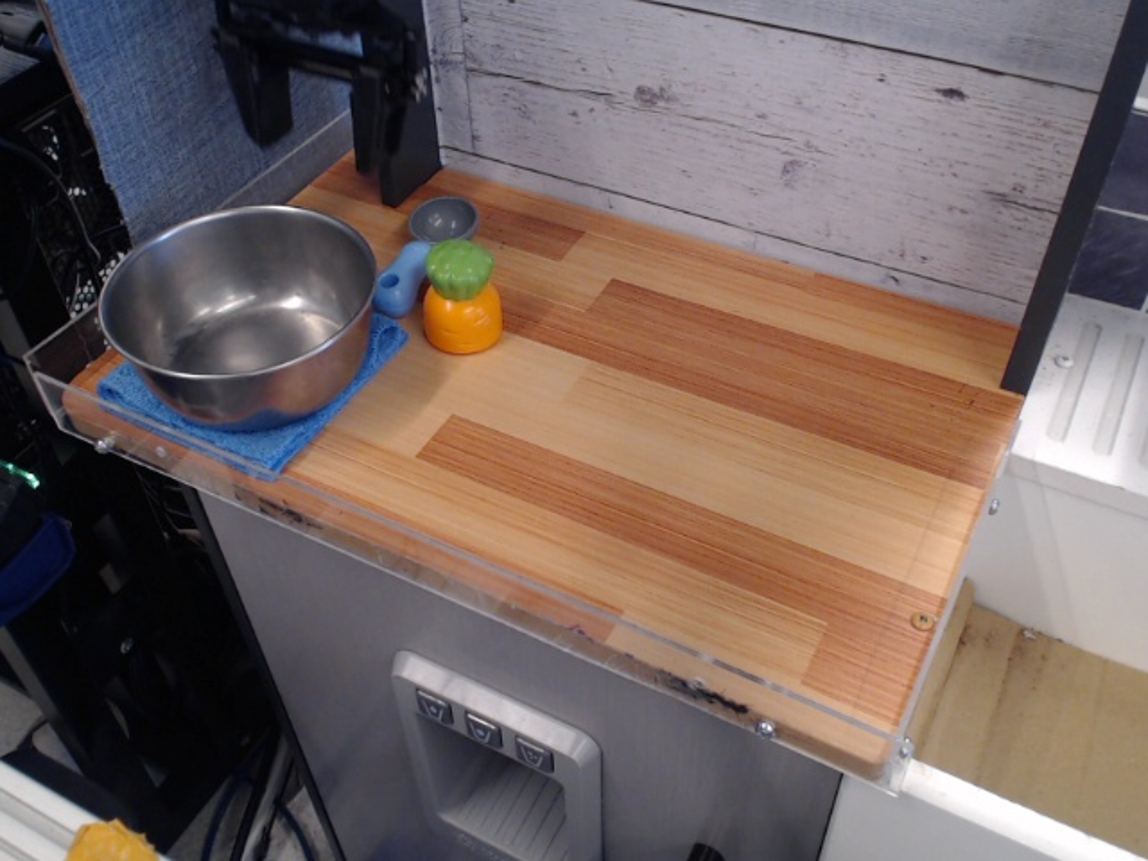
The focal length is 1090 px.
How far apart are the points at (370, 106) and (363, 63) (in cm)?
2.1
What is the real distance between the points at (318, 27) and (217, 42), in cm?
6.2
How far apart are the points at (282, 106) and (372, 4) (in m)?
0.070
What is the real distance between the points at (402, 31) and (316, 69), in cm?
4.7
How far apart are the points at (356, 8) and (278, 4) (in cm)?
3.2
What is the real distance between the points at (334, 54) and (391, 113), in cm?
3.5
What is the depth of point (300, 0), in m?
0.448
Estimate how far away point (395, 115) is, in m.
0.490
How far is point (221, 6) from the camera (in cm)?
47.5
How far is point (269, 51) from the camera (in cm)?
47.7
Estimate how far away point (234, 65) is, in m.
0.477
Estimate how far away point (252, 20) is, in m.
0.475
